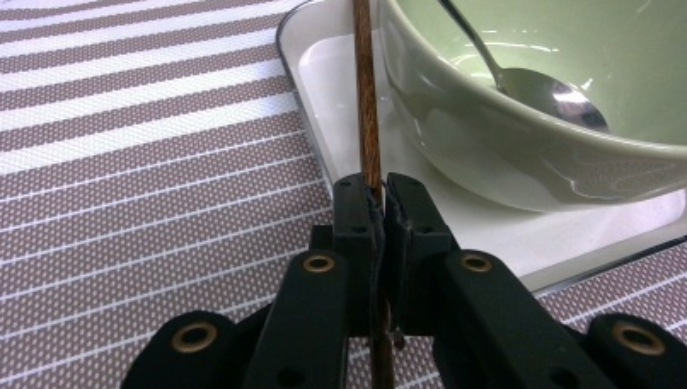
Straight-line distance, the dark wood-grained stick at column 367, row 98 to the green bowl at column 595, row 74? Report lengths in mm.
97 mm.

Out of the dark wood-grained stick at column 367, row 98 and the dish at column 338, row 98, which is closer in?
The dark wood-grained stick.

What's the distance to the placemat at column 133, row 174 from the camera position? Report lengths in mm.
140 mm.

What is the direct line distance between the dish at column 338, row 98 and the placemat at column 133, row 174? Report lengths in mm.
89 mm.

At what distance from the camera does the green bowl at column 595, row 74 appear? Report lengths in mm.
150 mm.

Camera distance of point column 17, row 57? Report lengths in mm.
168 mm.

